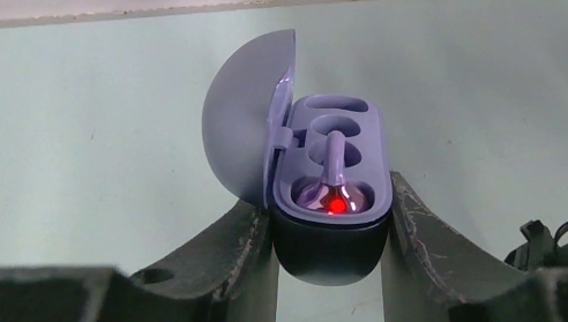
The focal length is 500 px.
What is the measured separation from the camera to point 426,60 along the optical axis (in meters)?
0.596

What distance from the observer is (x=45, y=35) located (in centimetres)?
58.9

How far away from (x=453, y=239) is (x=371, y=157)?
0.123 feet

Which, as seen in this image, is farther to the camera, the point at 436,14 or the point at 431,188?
the point at 436,14

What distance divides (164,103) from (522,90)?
417mm

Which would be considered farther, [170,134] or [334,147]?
[170,134]

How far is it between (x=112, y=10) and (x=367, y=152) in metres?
0.588

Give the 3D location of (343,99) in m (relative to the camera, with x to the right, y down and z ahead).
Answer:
(0.017, -0.017, 0.139)

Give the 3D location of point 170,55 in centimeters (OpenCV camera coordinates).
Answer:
(-12.8, -12.1, 57.9)

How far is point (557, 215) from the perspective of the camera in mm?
475

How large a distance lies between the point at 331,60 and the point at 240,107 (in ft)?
1.582

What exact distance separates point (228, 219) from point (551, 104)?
57.0 centimetres

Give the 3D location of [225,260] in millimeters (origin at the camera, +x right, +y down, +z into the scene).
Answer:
(-9, 16, 86)

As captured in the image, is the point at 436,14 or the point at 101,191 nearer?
the point at 101,191

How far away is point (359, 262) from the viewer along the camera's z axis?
12.0cm

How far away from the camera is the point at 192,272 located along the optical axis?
3.08 inches

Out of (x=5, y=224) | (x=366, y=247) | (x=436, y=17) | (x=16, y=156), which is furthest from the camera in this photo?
(x=436, y=17)

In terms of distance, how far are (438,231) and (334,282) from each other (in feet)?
0.124

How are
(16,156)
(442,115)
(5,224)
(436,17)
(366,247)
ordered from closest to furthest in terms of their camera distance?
(366,247) → (5,224) → (16,156) → (442,115) → (436,17)

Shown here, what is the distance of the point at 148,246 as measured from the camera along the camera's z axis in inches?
17.53

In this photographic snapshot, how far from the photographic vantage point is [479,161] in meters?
0.510

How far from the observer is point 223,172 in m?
0.124

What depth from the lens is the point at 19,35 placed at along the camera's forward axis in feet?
1.926
